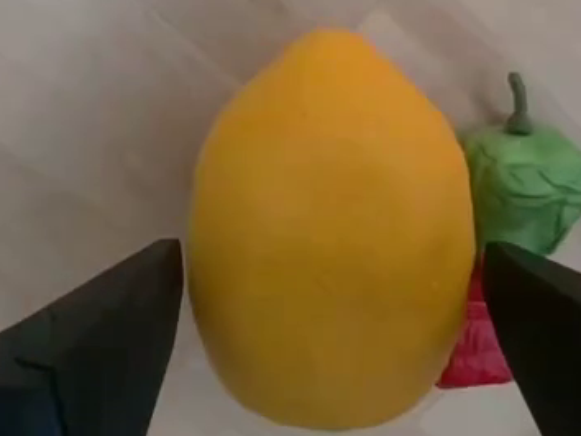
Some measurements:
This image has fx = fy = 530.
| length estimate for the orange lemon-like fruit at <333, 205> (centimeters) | 7.3 |
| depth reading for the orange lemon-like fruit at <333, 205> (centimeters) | 8.5 |
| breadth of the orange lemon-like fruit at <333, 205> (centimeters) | 5.1 |
